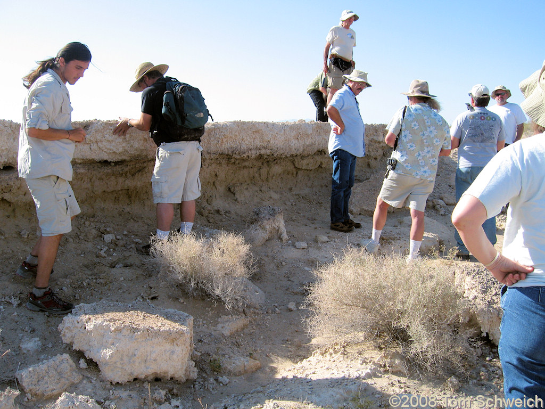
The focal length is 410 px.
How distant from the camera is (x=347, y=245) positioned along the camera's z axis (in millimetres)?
4934

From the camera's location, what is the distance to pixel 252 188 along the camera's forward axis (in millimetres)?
5906

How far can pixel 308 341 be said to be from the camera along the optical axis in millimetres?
3305

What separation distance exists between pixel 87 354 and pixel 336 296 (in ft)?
5.70

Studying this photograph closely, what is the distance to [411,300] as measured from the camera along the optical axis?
9.18 feet

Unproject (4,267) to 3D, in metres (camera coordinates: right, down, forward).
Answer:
(-2.30, 0.54, 3.51)

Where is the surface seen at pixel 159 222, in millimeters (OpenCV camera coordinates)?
(-1113, 175, 4035)

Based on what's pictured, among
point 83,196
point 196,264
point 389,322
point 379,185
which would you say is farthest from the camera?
point 379,185

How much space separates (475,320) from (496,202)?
1833 millimetres

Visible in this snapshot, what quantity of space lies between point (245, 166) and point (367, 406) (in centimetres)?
394

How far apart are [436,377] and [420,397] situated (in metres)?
0.27

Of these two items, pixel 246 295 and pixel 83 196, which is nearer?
pixel 246 295

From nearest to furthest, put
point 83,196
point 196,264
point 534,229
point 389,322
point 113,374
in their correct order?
point 534,229 → point 113,374 → point 389,322 → point 196,264 → point 83,196

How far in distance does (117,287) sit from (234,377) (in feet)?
4.70

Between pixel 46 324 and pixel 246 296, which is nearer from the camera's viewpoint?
pixel 46 324

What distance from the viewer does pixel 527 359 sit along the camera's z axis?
1.61 meters

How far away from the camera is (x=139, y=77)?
157 inches

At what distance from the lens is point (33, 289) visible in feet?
10.1

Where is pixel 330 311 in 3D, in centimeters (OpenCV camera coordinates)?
(44, 81, 312)

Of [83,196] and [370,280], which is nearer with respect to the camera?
[370,280]

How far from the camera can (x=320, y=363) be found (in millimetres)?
2832

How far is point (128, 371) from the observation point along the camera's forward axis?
245 centimetres

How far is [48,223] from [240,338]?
1.71 metres
